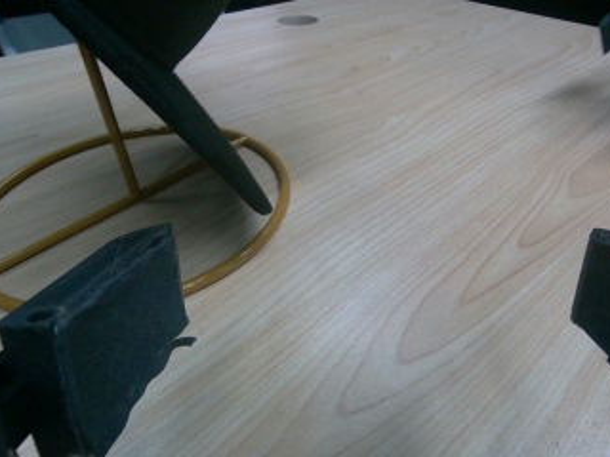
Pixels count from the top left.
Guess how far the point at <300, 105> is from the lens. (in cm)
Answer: Estimated at 31.8cm.
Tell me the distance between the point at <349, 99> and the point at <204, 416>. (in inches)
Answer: About 10.1in apart.
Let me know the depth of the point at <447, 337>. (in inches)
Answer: Roughly 5.9in.
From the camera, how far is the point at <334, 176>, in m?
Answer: Around 0.240m.
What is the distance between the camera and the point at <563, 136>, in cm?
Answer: 26.7cm from the camera.
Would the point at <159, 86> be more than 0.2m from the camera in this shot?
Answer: nope
